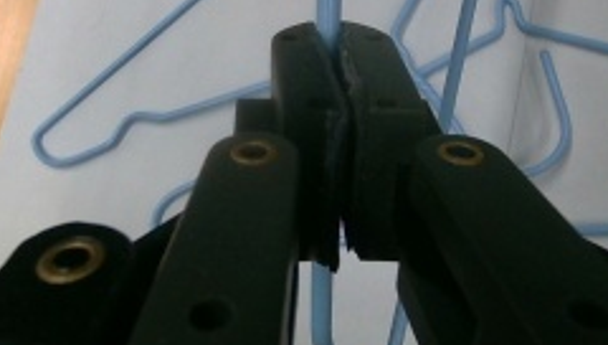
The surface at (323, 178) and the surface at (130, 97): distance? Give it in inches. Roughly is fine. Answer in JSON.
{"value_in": 10}
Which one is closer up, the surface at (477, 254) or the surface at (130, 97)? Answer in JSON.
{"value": "surface at (477, 254)"}
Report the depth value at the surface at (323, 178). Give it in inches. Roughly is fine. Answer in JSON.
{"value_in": 4}
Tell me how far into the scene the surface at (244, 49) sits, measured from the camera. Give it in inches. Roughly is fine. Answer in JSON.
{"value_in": 12}
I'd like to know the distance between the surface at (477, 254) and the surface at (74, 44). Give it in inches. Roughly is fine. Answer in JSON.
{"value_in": 13}
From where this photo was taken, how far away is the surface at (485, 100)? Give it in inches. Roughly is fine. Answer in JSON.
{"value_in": 11}
